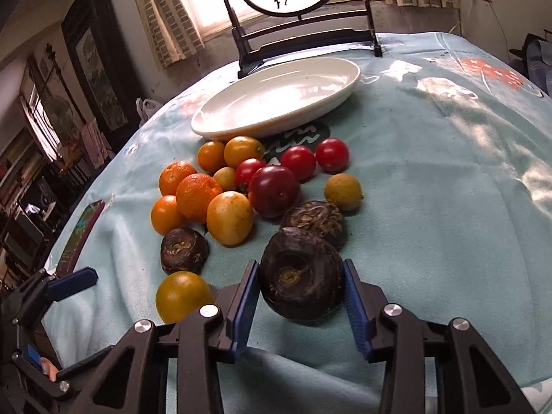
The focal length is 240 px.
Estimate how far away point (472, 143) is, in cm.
17.1
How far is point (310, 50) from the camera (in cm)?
55.8
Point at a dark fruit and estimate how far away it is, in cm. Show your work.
Pixel: (301, 268)
Opposite edges: (260, 274), (343, 274)
Apparent size = 343 - 260 = 83 px
Real size ≈ 4.0 cm
Depth = focal length * real size / apparent size = 240 * 4.0 / 83 = 11.6 cm
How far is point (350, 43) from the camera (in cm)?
55.5
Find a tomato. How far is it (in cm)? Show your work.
Pixel: (300, 160)
Opposite edges: (287, 149), (313, 173)
Apparent size = sqrt((313 - 287)^2 + (173 - 149)^2) = 35 px
Real size ≈ 3.0 cm
Depth = focal length * real size / apparent size = 240 * 3.0 / 35 = 20.6 cm
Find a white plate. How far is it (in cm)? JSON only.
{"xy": [285, 96], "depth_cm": 33.5}
